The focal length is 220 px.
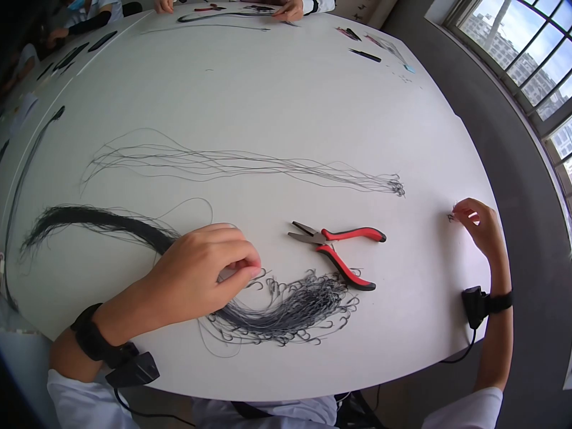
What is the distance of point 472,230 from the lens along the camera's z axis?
26.0 cm

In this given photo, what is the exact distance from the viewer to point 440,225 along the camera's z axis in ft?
0.991

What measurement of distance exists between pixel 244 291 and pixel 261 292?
1.8cm

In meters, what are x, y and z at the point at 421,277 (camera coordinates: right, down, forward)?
(0.189, 0.090, 0.259)

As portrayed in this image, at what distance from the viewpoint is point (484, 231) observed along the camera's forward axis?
0.237 meters

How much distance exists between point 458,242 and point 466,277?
6.5 centimetres

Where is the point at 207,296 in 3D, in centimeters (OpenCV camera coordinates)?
(-6.5, 6.6, 16.2)

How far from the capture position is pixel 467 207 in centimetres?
28.0

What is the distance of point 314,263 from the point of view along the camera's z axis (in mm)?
243

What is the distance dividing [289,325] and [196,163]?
0.733 feet

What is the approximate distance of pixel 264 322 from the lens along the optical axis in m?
0.207

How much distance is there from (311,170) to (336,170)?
0.121 feet

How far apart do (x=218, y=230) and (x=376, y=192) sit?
222 mm

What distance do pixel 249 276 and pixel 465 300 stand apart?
340mm

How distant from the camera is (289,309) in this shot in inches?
8.61

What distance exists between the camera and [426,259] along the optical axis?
27.3 cm

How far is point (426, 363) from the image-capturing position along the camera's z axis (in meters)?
0.213

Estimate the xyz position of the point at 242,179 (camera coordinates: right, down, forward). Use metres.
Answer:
(-0.053, -0.043, 0.264)
